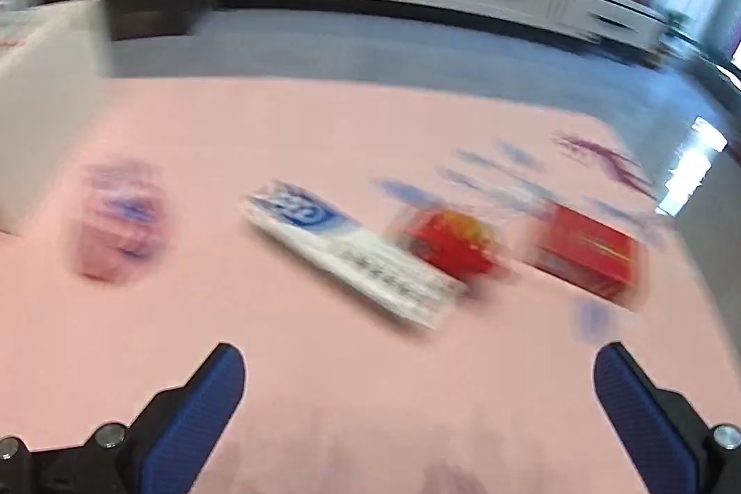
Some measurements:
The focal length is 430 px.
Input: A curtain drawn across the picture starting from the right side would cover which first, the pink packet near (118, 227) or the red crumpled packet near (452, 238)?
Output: The red crumpled packet.
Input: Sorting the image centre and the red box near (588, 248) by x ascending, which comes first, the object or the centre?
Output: The centre.
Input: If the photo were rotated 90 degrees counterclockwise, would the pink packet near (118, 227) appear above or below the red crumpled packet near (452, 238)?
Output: Below.
